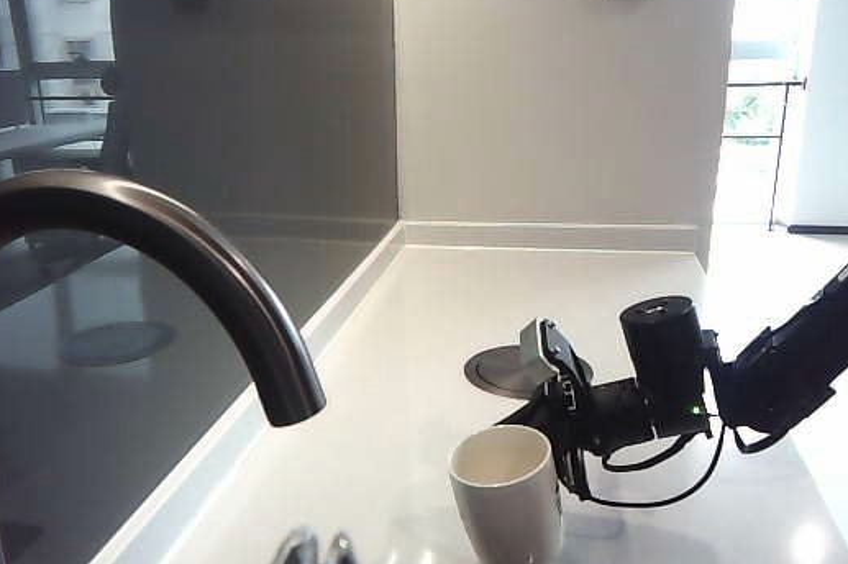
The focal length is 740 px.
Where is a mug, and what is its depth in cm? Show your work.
Position in the image: (501, 468)
Edge pixels: (457, 509), (557, 490)
Span in pixels = sqrt((557 - 457)^2 + (509 - 490)^2) = 102 px
Real span ≈ 8.7 cm
Distance from the camera = focal length * real span / span in pixels = 740 * 8.7 / 102 = 63.1 cm
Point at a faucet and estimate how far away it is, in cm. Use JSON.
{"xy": [107, 205], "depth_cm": 28.7}
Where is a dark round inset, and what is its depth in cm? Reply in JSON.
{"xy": [122, 341], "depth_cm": 65.3}
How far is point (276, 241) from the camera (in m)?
0.98
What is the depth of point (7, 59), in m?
0.52
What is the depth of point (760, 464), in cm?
78.0
